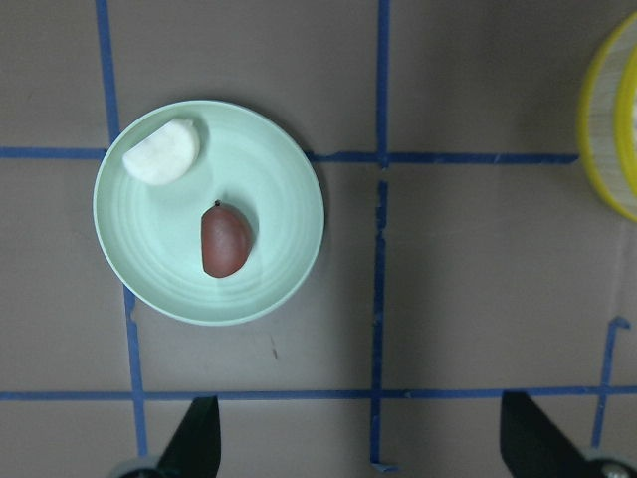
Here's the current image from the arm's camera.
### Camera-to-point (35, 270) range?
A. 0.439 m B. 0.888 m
A

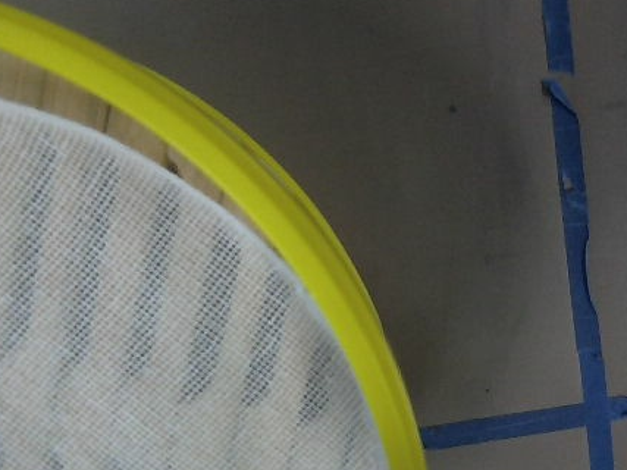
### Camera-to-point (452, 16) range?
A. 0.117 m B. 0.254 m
B

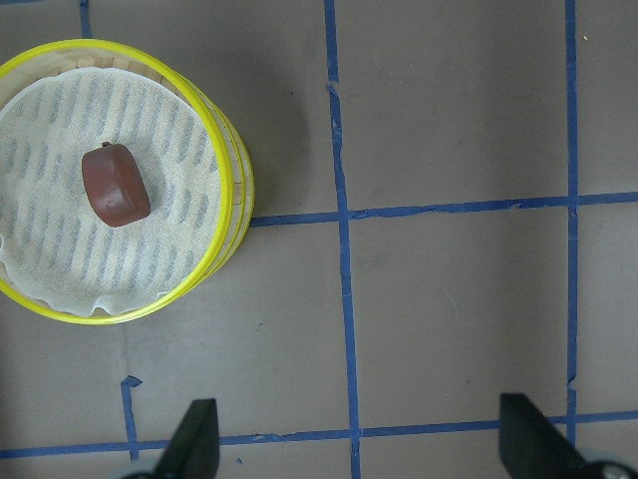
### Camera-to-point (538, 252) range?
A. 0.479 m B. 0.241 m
A

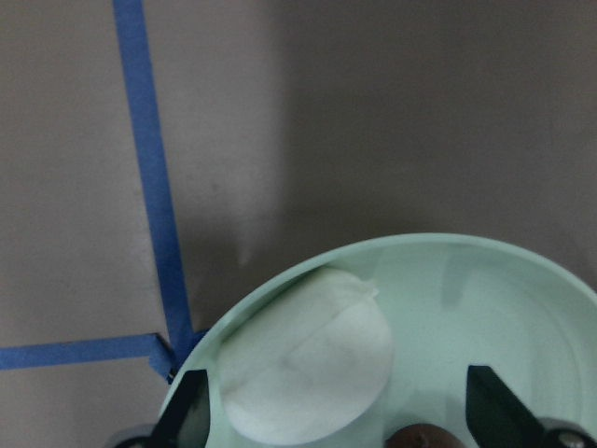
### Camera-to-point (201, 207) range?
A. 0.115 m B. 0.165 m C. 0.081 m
B

